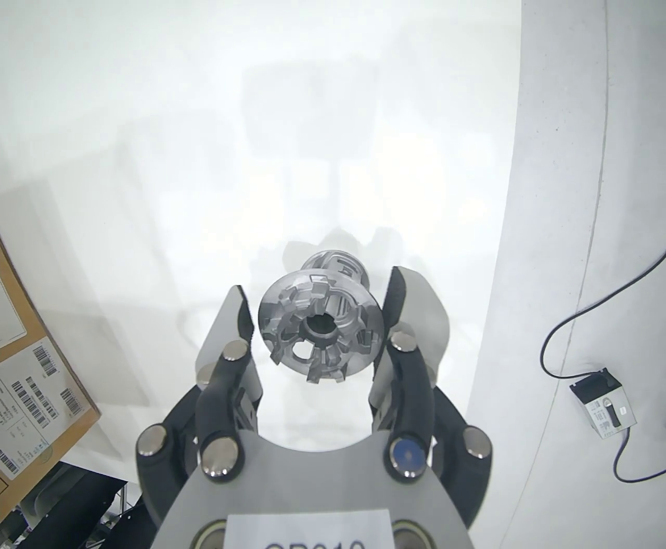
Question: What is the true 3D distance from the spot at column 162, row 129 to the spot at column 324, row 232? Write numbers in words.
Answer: Eleven centimetres

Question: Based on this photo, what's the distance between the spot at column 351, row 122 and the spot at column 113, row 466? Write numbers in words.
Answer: Fifty-one centimetres

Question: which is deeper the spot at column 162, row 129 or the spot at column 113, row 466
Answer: The spot at column 113, row 466

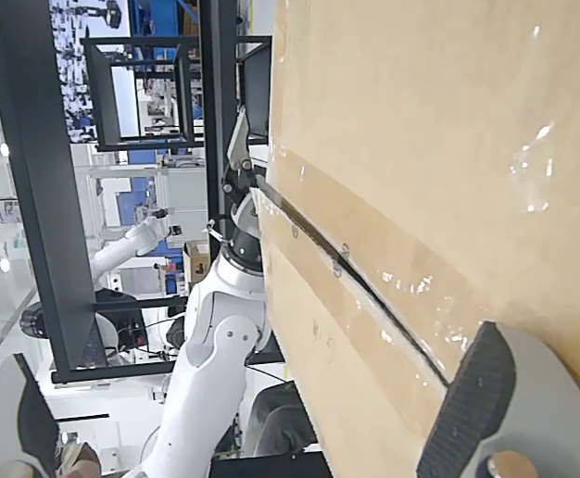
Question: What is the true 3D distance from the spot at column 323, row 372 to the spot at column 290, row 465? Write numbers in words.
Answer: Seventy-six centimetres

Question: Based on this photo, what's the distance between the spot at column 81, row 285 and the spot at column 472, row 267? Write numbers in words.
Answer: Ninety-five centimetres

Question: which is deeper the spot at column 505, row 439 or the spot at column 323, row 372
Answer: The spot at column 323, row 372

